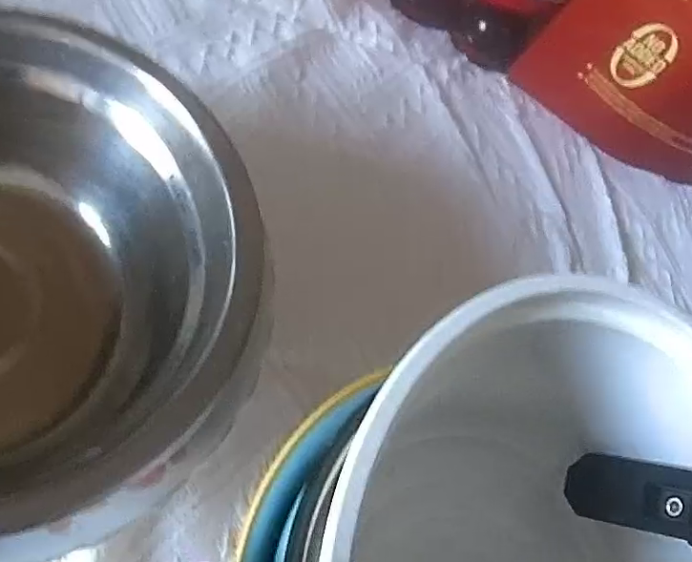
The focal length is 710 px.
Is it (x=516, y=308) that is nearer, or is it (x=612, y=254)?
(x=516, y=308)

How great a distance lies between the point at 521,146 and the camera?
389mm

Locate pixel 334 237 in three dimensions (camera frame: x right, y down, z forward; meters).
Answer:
(-0.005, -0.018, 0.297)

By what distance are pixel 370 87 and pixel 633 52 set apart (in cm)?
15.7

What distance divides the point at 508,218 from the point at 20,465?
256 millimetres

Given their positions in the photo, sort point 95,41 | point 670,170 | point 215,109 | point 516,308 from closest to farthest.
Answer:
point 516,308 < point 95,41 < point 215,109 < point 670,170

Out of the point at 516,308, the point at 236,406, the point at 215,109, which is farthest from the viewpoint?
the point at 215,109

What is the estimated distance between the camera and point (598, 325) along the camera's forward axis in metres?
0.15

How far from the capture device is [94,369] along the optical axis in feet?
0.71

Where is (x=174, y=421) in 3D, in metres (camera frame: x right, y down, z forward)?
(-0.042, 0.034, 0.168)

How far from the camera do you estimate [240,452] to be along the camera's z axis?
23.2 cm

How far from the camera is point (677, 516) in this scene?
15.3 cm

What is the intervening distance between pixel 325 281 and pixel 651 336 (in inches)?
6.09

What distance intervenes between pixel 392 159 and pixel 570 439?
0.19m

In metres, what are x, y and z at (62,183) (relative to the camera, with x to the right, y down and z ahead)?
(-0.097, -0.037, 0.234)

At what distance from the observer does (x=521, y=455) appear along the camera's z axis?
0.17 meters

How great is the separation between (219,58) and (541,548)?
25.5 centimetres

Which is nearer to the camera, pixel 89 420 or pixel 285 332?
pixel 89 420

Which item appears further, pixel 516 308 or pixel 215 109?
pixel 215 109

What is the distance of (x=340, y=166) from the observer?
32.0 cm

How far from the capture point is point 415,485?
0.507ft

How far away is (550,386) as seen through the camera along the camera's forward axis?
163mm

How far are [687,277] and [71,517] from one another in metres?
0.39
